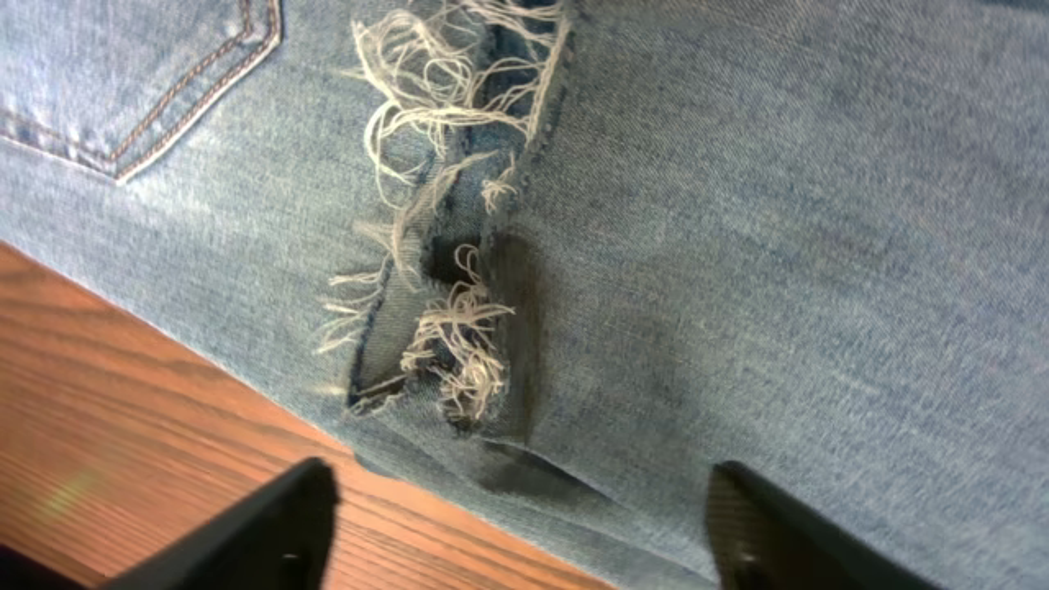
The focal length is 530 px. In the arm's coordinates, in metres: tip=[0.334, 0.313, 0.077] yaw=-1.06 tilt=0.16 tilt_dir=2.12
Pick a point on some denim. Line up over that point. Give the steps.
Denim: pixel (762, 245)
Spot straight below the gripper: (562, 297)
Error right in the image ~ 0.057 m
Error up in the image ~ 0.021 m
Image right, in the arm's axes = (cos(yaw), sin(yaw)) = (cos(-1.06), sin(-1.06)) = (0.489, -0.872)
Image up, in the arm's axes = (-sin(yaw), cos(yaw)) = (0.872, 0.489)
Move = error right * image right + error up * image up = 0.057 * (0.489, -0.872) + 0.021 * (0.872, 0.489) = (0.046, -0.039) m
Target = tip + move = (0.334, 0.313) + (0.046, -0.039) = (0.380, 0.274) m
Distance to move = sqrt(0.046**2 + (-0.039)**2) = 0.060 m
Lined up before the move (within 0.02 m)? 0.060 >= 0.02, so no
